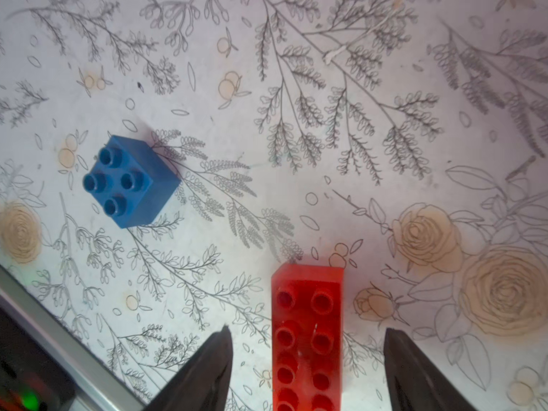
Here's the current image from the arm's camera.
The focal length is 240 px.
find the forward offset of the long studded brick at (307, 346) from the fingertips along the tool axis About 0.007 meters.
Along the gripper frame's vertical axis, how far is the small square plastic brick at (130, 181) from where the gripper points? You'd move 0.047 meters up.
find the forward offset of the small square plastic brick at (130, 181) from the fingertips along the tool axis About 0.049 meters.
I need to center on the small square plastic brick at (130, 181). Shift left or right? Going by the photo, left.
